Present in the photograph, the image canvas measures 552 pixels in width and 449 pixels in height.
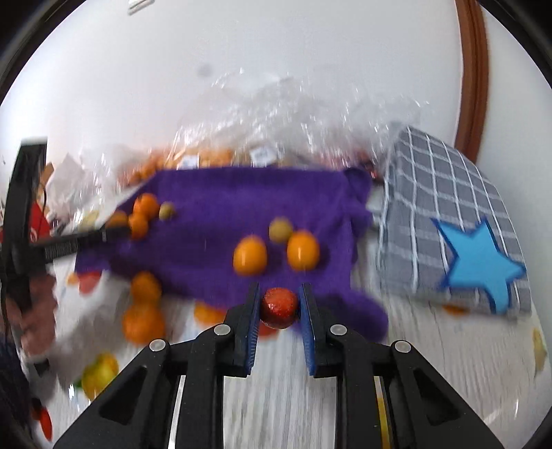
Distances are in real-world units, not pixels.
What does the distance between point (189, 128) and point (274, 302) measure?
0.438m

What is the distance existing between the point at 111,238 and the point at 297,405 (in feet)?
0.720

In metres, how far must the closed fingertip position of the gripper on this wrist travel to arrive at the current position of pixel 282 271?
0.073

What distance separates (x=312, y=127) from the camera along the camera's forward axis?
0.335m

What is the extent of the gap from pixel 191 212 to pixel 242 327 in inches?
9.64

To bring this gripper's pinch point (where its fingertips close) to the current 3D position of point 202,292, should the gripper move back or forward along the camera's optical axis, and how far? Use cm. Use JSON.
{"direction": "forward", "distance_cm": 4.1}

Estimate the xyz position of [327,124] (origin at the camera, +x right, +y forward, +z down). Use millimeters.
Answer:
(80, 312, -182)

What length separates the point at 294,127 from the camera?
1.131ft

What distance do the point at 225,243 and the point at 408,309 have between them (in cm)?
20.5

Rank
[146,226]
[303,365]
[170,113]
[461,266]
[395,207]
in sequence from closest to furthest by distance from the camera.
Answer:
[303,365] → [461,266] → [395,207] → [146,226] → [170,113]

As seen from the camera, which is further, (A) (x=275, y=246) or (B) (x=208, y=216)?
(B) (x=208, y=216)

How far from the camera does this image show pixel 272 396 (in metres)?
0.122

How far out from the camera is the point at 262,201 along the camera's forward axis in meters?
0.294

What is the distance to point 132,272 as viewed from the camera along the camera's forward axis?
0.612ft

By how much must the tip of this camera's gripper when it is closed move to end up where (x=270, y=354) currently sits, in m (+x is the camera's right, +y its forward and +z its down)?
(-0.008, 0.019, 0.057)

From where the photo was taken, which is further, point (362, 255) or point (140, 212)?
point (140, 212)

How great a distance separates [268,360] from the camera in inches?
5.70

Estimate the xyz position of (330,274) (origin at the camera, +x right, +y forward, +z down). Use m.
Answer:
(0.042, 0.173, 0.033)

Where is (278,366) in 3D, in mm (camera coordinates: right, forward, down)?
(-1, 141, 100)

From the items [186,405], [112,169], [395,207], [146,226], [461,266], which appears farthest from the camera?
[112,169]

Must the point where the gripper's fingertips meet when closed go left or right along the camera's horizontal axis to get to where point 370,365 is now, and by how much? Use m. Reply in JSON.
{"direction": "right", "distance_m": 0.029}

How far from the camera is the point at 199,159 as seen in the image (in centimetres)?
37.0

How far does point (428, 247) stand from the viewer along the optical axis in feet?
0.622

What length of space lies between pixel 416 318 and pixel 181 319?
0.217 m

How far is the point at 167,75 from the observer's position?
348 mm

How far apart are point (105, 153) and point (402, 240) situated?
22.43 inches

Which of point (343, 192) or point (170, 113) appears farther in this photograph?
point (170, 113)
